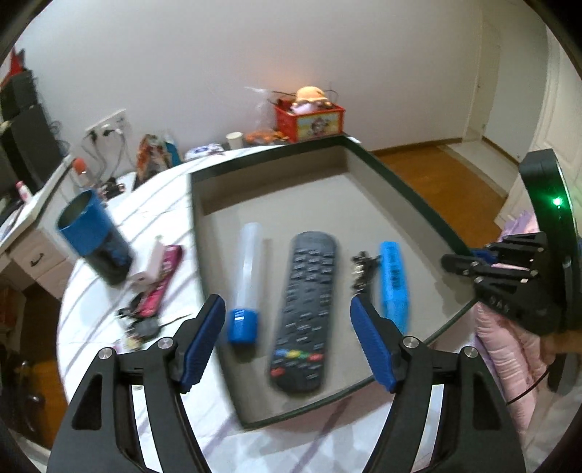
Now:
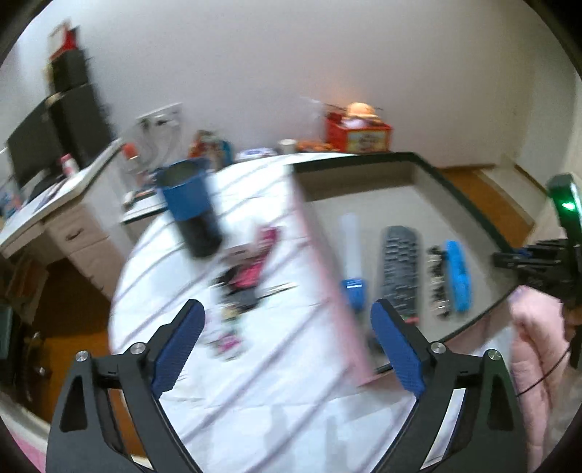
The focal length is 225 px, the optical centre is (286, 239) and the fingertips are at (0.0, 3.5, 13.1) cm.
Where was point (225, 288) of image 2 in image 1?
[131, 317]
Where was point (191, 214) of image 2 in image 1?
[92, 248]
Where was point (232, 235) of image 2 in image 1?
[139, 259]
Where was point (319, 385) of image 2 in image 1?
[216, 420]
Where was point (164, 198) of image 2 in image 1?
[65, 237]
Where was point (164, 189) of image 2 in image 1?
[61, 229]
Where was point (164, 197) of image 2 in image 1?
[64, 236]
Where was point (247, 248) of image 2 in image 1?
[144, 275]
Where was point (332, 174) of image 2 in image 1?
[242, 175]
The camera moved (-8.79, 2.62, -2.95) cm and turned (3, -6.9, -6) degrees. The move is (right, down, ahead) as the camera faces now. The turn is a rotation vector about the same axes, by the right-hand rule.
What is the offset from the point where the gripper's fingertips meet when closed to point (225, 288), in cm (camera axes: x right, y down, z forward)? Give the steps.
Match in image 1: (131, 317)
Lens distortion: too large to triangulate
Estimated depth ≈ 24.0 cm
Right of the camera ≈ -6.8 cm
Down from the camera ≈ 5.4 cm
From the fingertips = (right, down, depth) − fingertips = (-6.8, 5.4, 24.0) − (0.0, 3.5, 13.1) = (-6.8, 1.9, 10.9) cm
Between the fingers? no
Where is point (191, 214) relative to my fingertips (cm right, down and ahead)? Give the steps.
Match in image 1: (92, 248)
Lens distortion: too large to triangulate
Estimated depth ≈ 23.0 cm
Right of the camera ≈ -10.3 cm
Down from the camera ≈ -2.7 cm
From the fingertips = (right, down, depth) − fingertips = (-10.3, -2.7, 23.0) − (0.0, 3.5, 13.1) = (-10.3, -6.2, 9.9) cm
Between the fingers? no
